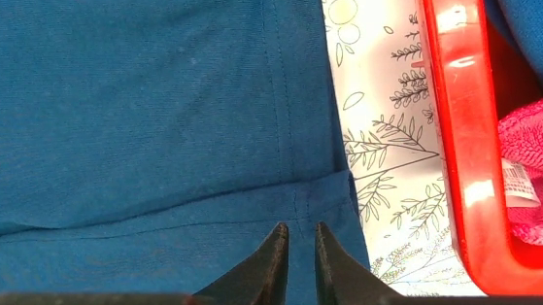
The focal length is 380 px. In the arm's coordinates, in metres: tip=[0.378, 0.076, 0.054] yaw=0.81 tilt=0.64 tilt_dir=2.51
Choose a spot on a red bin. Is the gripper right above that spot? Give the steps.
Red bin: at (451, 90)
Spot straight below the gripper: (309, 202)
Gap right in the image ≈ 0.043 m
Gap up in the image ≈ 0.053 m
Image right, in the arm's axes = (cos(yaw), sin(yaw)) = (cos(0.81), sin(0.81)) = (0.689, 0.724)
Image up, in the arm's axes = (-sin(yaw), cos(yaw)) = (-0.724, 0.689)
Move = gap right × image right + gap up × image up = 0.043 × (0.689, 0.724) + 0.053 × (-0.724, 0.689) = (-0.009, 0.068) m
Goal = tip + move = (0.378, 0.076) + (-0.009, 0.068) = (0.369, 0.144) m
Length of the move = √((-0.009)² + 0.068²) = 0.069 m
Lined up (within 0.02 m)? 0.069 ≥ 0.02, so no
